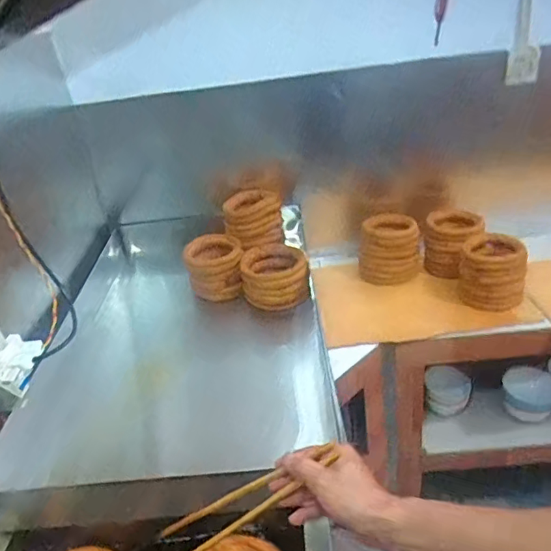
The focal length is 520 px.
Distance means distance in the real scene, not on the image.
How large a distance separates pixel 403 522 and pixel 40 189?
60.54 inches

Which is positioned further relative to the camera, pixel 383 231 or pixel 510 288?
pixel 383 231

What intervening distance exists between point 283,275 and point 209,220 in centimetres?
36.0

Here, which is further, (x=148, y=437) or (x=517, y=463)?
(x=148, y=437)

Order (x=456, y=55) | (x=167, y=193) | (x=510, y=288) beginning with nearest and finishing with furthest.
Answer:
(x=456, y=55) → (x=510, y=288) → (x=167, y=193)

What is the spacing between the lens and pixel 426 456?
1566mm

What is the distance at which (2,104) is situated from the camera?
4.866ft

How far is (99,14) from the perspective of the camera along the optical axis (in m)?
1.38

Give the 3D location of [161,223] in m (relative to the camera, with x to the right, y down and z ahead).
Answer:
(-0.401, -0.183, 1.826)

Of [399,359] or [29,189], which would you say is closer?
[399,359]

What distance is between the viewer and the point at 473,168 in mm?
2025

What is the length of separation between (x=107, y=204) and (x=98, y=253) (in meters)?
0.19

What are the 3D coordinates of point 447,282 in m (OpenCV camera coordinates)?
(0.525, 0.021, 1.584)

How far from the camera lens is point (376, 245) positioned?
158.1cm

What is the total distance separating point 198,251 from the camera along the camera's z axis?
4.712 ft

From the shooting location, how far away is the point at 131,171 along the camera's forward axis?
1732 mm

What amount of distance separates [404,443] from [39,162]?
4.648ft

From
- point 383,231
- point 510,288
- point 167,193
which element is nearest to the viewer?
point 510,288

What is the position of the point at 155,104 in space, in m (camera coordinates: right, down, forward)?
(-0.375, -0.536, 1.623)

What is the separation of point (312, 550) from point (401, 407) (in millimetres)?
732

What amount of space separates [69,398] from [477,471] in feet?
4.42

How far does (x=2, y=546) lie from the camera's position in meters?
0.87

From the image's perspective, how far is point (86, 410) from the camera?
178.7 centimetres
